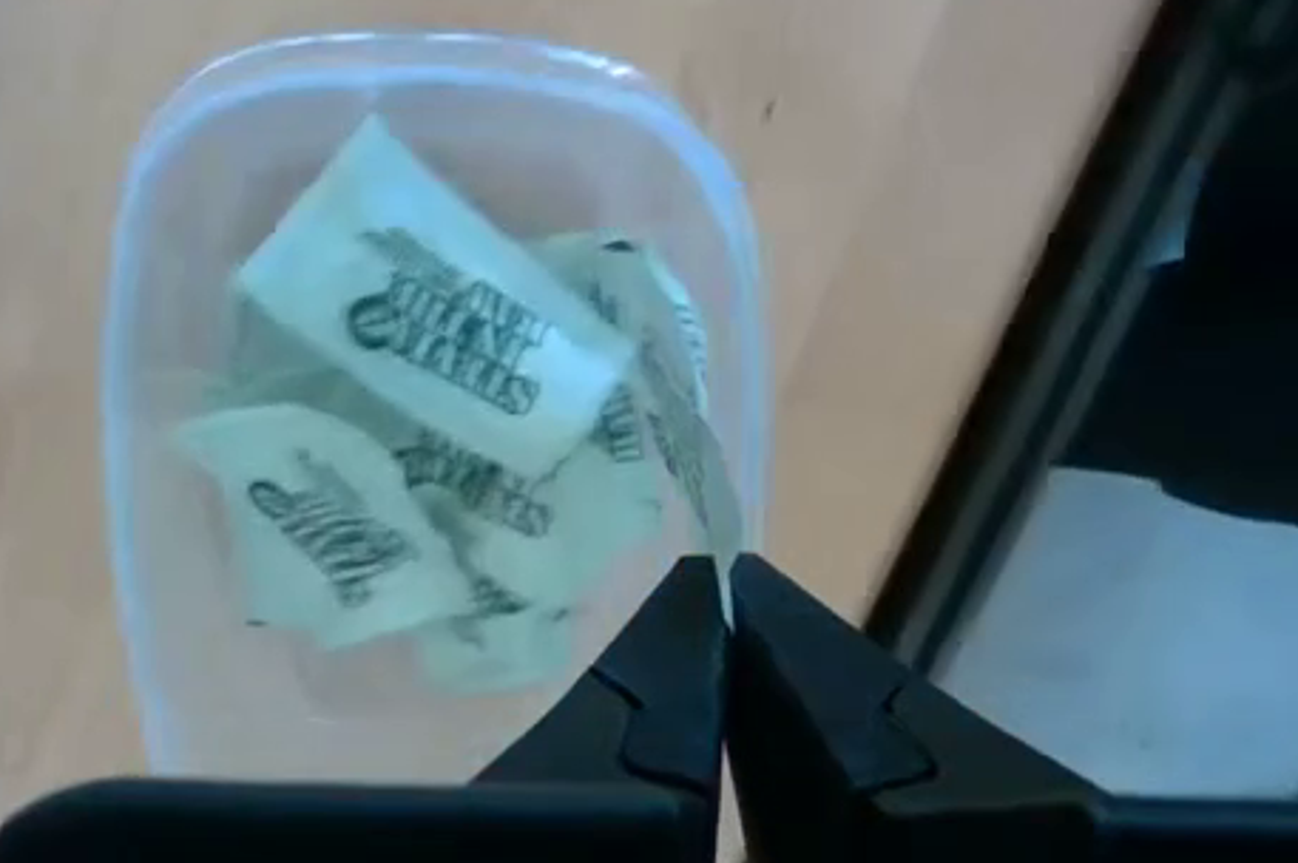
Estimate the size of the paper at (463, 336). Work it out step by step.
True span ≈ 6.0 cm
Edge pixels: (301, 199), (581, 436)
Span in the image = √((581 − 301)² + (436 − 199)²) = 367 px
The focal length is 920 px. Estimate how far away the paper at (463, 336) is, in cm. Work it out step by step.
Distance = focal length × true span ÷ span in the image = 920 × 6.0 ÷ 367 = 15.0 cm
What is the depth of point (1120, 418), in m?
0.222
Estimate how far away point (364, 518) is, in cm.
16.7
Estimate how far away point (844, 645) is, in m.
0.079
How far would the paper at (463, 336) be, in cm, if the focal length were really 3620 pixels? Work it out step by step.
Distance = focal length × true span ÷ span in the image = 3620 × 6.0 ÷ 367 = 59.2 cm
